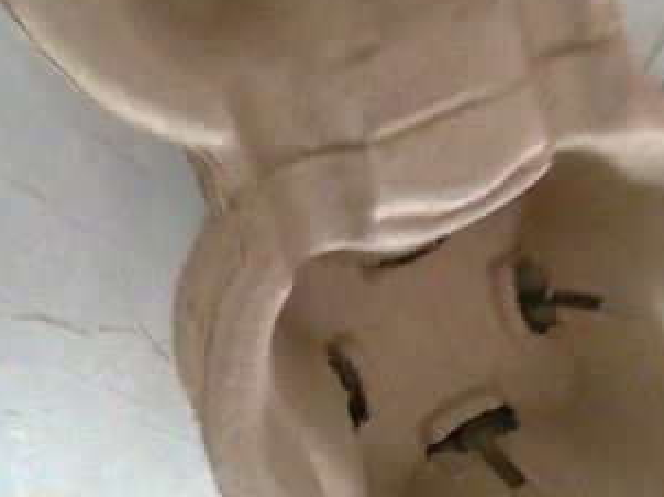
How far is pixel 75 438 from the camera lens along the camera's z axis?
0.20m

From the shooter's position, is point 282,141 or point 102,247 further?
point 102,247

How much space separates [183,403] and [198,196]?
0.05m

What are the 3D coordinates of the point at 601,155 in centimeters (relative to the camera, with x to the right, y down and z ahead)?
(5.1, -1.8, 16.0)

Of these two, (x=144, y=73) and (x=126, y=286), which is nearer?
(x=144, y=73)

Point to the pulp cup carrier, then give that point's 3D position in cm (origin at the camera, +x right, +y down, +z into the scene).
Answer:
[471,348], at (3.2, 2.2, 19.4)

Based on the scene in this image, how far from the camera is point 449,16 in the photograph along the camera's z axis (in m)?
0.13

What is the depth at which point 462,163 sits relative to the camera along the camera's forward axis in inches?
5.35

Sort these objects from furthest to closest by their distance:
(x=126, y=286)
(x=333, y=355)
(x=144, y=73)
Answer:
(x=126, y=286) > (x=333, y=355) > (x=144, y=73)

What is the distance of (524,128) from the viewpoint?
0.456 ft

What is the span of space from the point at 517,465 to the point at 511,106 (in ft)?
0.28

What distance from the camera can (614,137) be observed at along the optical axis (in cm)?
15.0

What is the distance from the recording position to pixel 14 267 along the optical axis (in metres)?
0.19

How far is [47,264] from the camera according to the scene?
0.19 meters

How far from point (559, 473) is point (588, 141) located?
7.4 cm

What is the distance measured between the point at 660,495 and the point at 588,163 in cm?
7.1

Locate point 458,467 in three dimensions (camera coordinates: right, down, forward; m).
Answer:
(0.028, 0.048, 0.189)

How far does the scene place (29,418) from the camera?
19.7cm
